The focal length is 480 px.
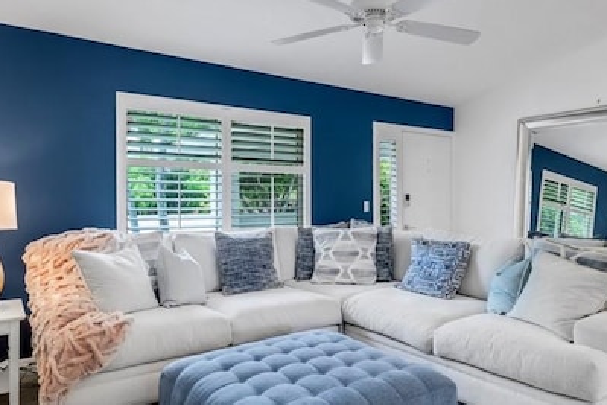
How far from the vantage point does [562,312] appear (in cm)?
226

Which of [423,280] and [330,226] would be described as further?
[330,226]

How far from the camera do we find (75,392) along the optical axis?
2379 millimetres

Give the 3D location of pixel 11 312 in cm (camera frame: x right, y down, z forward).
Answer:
(-163, 63, 277)

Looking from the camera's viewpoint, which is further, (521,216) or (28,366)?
(521,216)

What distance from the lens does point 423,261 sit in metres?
3.37

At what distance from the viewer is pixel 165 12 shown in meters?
3.48

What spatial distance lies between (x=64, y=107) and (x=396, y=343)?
289cm

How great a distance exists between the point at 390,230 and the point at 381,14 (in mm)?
2023

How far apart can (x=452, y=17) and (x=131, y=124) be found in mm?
2676

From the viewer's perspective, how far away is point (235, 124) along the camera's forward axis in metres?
4.46

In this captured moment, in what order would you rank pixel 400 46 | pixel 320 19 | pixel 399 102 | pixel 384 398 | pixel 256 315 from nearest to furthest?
pixel 384 398 → pixel 256 315 → pixel 320 19 → pixel 400 46 → pixel 399 102

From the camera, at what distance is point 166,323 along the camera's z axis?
2655 millimetres

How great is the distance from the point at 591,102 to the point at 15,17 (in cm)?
497

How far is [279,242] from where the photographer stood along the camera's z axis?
3.95 m

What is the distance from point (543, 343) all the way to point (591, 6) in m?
3.13

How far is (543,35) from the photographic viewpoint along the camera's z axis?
431 cm

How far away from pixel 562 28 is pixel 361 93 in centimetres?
203

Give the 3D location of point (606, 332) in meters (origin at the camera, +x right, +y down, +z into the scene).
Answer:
(1.34, 0.57, 2.00)

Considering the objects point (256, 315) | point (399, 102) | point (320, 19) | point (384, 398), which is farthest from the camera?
point (399, 102)

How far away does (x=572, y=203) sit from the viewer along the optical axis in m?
4.70

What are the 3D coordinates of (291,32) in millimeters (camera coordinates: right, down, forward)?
(-84, -1338, 3866)

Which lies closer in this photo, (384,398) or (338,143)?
(384,398)
